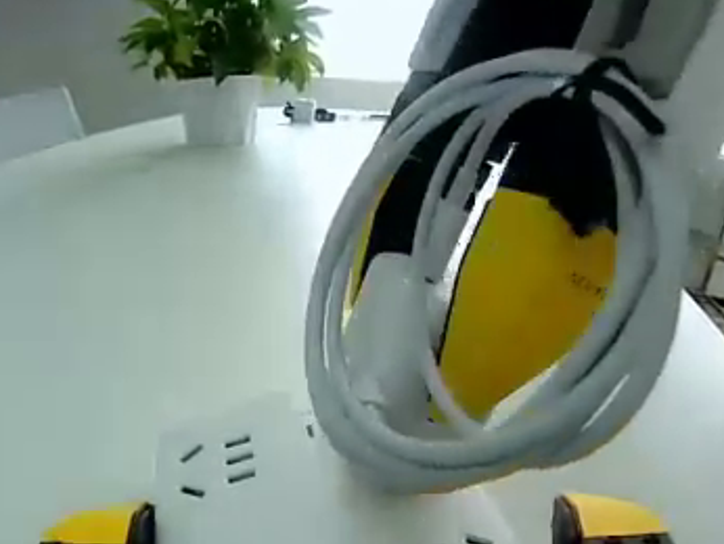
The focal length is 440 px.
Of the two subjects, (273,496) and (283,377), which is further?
(283,377)

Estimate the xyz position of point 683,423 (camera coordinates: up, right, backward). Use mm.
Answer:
(-71, 161, -167)

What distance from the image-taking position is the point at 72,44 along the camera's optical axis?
1941 mm

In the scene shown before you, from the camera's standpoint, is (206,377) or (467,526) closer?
(467,526)

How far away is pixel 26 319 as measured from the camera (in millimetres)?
210

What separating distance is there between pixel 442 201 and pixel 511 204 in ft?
0.075

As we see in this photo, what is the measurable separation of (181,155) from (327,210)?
365 millimetres

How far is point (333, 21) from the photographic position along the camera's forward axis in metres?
1.994

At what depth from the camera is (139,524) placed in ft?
0.269

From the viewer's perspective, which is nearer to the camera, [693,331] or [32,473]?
[32,473]

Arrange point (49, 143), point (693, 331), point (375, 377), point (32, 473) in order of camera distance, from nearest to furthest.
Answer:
point (375, 377) → point (32, 473) → point (693, 331) → point (49, 143)

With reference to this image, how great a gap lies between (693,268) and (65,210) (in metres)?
2.786

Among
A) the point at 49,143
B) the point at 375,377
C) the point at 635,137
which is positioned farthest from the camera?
the point at 49,143

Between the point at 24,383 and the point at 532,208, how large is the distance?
8.61 inches

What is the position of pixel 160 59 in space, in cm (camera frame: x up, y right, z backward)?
(39.2, -35.9, -67.6)

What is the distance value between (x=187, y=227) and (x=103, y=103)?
7.843 ft

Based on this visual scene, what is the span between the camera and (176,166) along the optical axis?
0.573 meters

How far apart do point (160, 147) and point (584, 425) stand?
0.817m

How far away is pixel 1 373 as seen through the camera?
163 mm

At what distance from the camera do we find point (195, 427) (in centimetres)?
12.7

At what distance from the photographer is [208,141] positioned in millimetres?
725

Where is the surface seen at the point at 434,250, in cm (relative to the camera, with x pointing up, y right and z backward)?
(0.5, 1.5, -9.4)

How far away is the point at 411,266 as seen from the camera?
96mm
